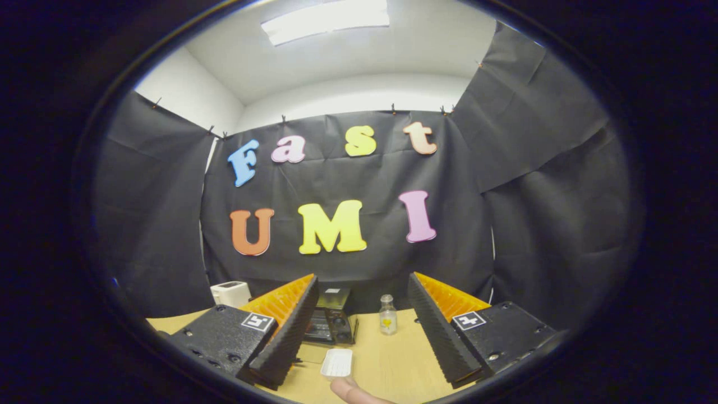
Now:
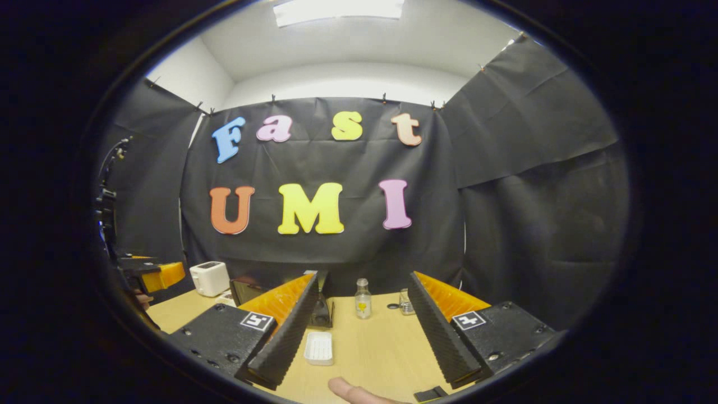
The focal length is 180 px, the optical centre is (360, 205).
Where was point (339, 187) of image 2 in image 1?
[358, 204]
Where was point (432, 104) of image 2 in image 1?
[441, 109]
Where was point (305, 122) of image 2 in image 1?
[318, 140]
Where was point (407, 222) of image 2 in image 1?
[432, 233]
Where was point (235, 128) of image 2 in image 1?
[250, 151]
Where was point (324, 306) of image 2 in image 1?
[346, 323]
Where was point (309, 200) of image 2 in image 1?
[329, 218]
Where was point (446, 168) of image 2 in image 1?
[466, 173]
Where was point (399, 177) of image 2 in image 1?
[418, 188]
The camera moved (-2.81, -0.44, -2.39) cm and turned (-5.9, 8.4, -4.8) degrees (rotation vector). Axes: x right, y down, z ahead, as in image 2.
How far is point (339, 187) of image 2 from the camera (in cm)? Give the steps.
Same point in image 1: (358, 204)
Lens distortion: small
With the camera's turn undone = (358, 204) rotated by (5.9, -8.4, 4.8) degrees = (332, 184)
Parallax in x = 332 - 339 = -7 px, too small to triangulate
Depth: about 96.4 cm
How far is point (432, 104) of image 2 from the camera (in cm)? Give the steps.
Same point in image 1: (441, 109)
Lens distortion: too large to triangulate
Depth: about 116.4 cm
